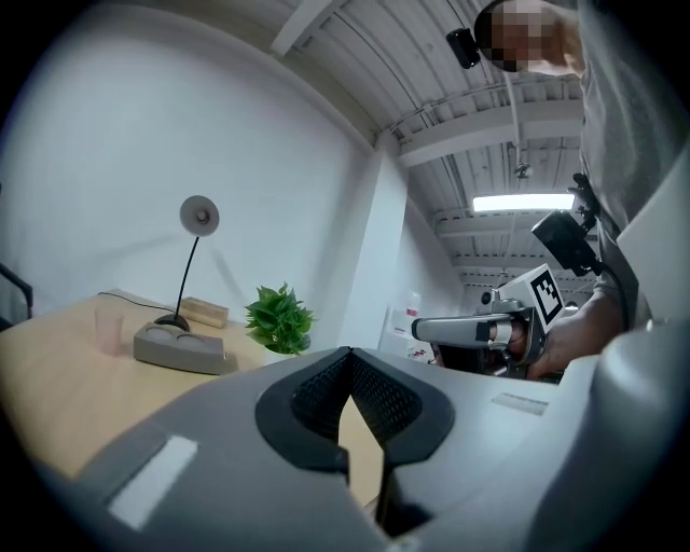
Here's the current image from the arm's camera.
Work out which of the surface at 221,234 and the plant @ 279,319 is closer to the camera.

The plant @ 279,319 is in front.

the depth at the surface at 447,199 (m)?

The camera is 2.225 m from the surface at 447,199.

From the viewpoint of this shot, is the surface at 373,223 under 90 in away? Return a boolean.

True

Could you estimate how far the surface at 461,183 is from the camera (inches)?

72.0 in, roughly.

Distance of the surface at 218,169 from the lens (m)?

Looks like 0.678 m.

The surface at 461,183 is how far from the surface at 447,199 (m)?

Estimated: 0.406 m.

